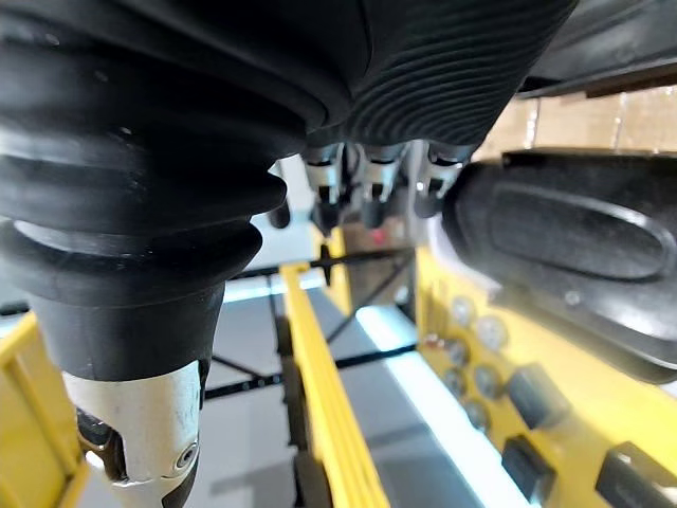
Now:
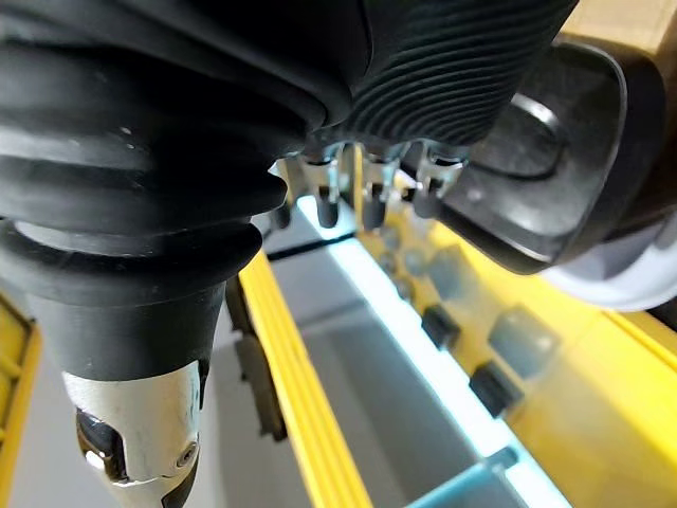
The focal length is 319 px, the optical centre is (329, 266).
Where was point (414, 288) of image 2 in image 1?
[489, 414]
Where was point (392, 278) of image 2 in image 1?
[461, 400]
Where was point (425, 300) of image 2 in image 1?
[505, 429]
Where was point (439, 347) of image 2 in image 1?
[527, 494]
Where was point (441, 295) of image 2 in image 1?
[527, 424]
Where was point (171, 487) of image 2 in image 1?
on the gripper
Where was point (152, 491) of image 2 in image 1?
on the gripper
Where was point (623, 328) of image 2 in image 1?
out of view
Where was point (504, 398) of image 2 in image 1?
out of view
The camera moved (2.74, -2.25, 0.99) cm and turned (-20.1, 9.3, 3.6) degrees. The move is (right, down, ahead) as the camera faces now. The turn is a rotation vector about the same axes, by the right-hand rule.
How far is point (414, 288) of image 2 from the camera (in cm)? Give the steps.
Same point in image 1: (489, 414)
Lens distortion: small
With the camera's turn undone = (489, 414) rotated by (20.1, -9.3, -3.6) degrees = (423, 281)
Disparity in x = 423 - 414 = 9 px, too small to triangulate
Estimated depth ≈ 92.2 cm
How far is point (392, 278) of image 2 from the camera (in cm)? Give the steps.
Same point in image 1: (461, 400)
Lens distortion: small
With the camera's turn undone = (461, 400) rotated by (20.1, -9.3, -3.6) degrees = (400, 272)
Disparity in x = 400 - 392 = 8 px, too small to triangulate
Estimated depth ≈ 101.7 cm
